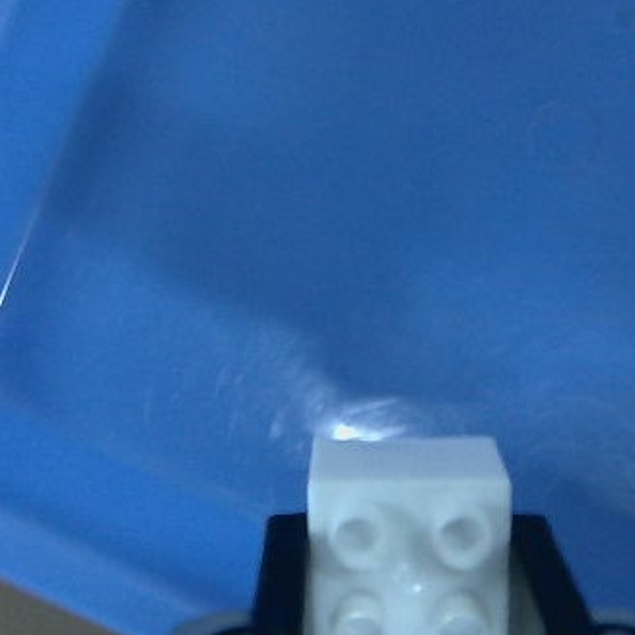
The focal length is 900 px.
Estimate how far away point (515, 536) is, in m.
0.147
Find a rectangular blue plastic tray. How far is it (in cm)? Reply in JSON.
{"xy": [515, 107], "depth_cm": 21.3}
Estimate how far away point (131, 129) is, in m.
0.219
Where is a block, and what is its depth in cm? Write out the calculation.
Position in the image: (410, 515)
Opposite edges: (311, 552), (507, 552)
Span in the image = 507 - 311 = 196 px
True span ~ 3.1 cm
Distance from the camera = focal length * true span / span in the image = 900 * 3.1 / 196 = 14.2 cm
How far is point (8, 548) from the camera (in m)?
0.201
